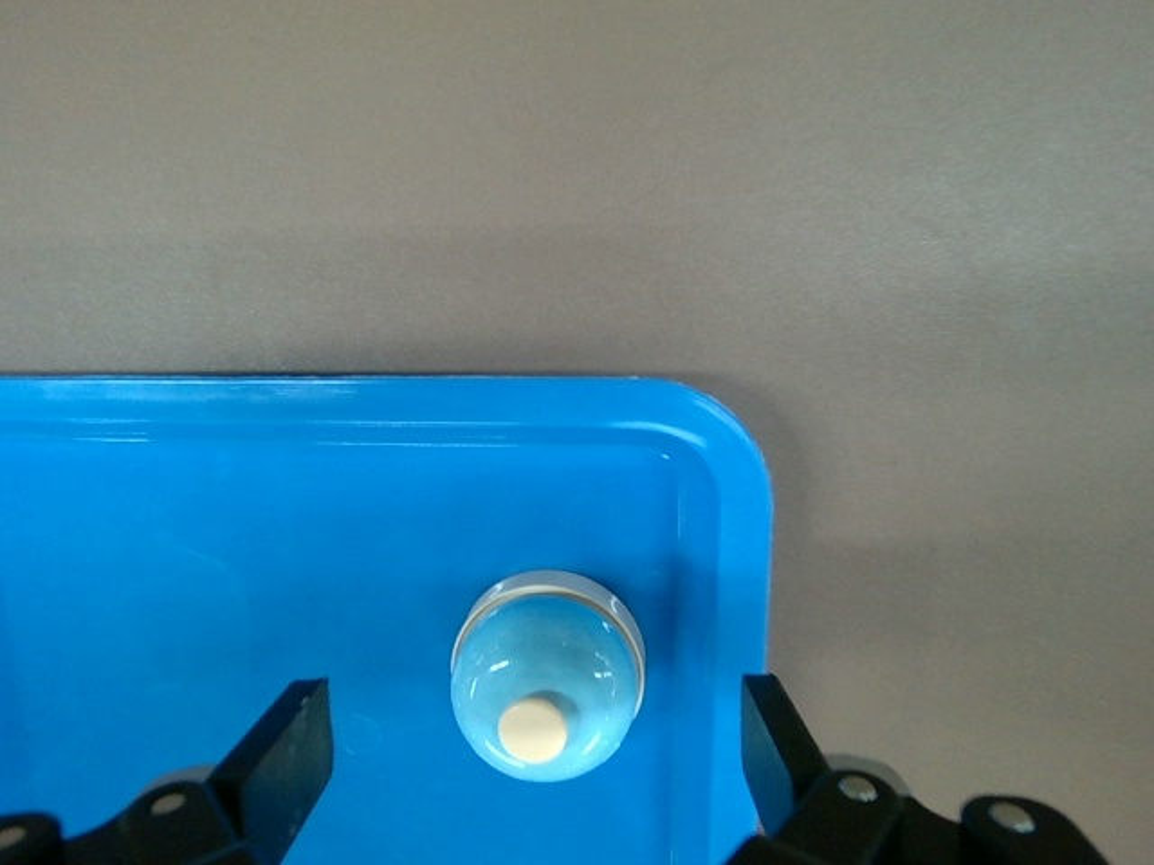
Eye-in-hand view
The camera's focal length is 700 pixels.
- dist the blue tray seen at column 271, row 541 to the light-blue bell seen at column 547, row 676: 111 millimeters
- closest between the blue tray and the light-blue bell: the light-blue bell
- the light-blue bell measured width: 59 millimeters
